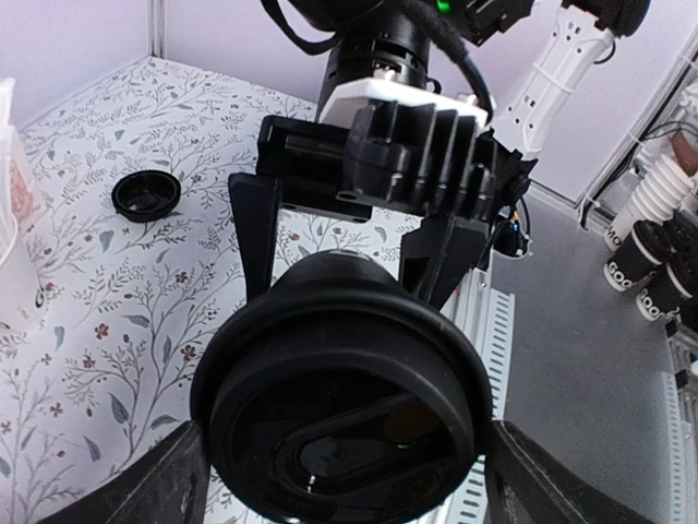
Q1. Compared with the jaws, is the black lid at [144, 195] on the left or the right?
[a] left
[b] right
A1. a

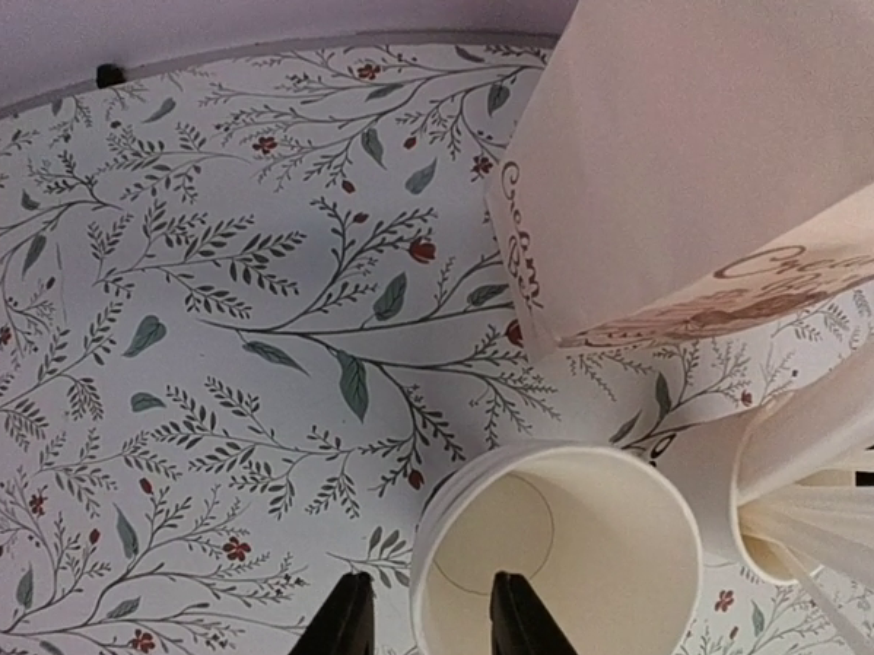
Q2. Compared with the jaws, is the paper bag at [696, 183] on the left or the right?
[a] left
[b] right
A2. b

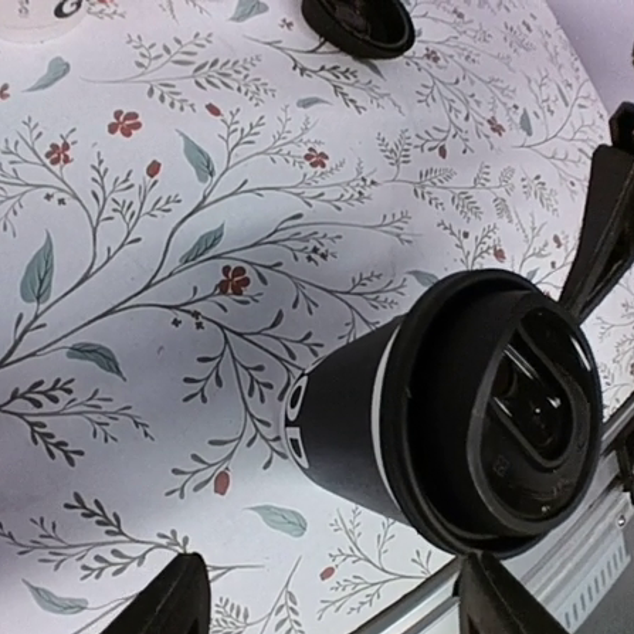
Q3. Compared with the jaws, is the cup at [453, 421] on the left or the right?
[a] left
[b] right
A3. b

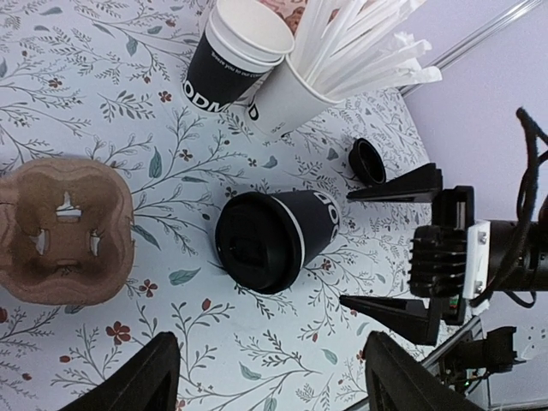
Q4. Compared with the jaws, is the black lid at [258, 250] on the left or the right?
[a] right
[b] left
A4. b

